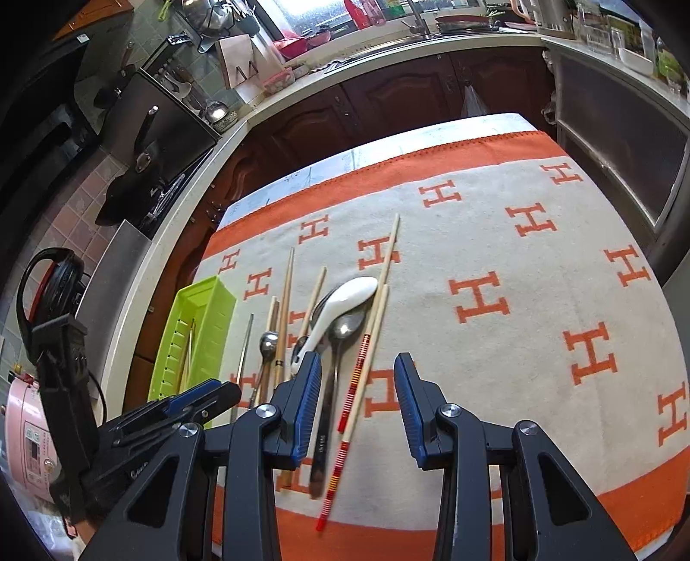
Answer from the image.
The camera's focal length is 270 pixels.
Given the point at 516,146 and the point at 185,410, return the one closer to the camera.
the point at 185,410
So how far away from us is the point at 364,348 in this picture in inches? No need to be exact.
~9 in
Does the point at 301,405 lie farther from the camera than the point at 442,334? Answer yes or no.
no
